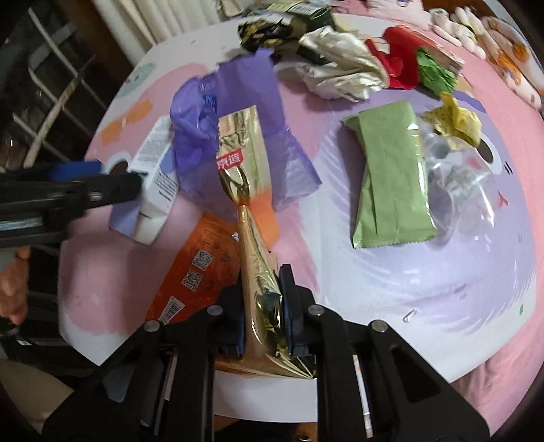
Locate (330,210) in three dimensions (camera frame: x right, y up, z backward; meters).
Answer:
(0.046, 0.003, -0.149)

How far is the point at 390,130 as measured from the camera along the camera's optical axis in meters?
0.121

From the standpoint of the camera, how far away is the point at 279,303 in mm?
85

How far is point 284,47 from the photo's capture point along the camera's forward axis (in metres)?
0.203

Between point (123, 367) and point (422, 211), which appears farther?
point (422, 211)

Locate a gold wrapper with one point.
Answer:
(253, 258)

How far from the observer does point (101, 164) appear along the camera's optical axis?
215mm

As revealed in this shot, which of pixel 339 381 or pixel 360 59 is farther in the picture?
pixel 360 59

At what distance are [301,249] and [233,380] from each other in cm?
11.3

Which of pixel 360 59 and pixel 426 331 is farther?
pixel 360 59

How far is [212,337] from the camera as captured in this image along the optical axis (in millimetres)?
65

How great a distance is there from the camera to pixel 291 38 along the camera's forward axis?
187 millimetres

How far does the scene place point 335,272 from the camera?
13.4 cm

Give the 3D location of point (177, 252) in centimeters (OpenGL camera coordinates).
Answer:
(-7.2, -3.0, -15.5)

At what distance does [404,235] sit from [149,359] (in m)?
0.149

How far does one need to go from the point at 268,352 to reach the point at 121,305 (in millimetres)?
161

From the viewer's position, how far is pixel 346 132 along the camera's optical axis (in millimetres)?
170

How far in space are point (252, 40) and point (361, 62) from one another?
14.0 cm
